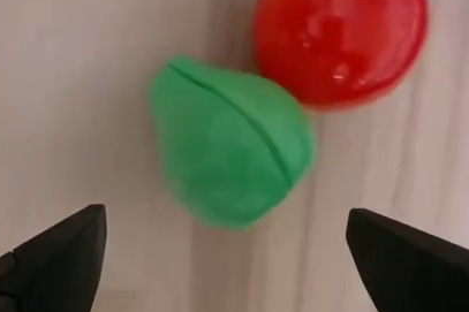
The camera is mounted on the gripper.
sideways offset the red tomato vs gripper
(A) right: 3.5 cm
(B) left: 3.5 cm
A
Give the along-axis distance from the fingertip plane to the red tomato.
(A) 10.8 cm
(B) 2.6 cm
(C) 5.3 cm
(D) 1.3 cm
B
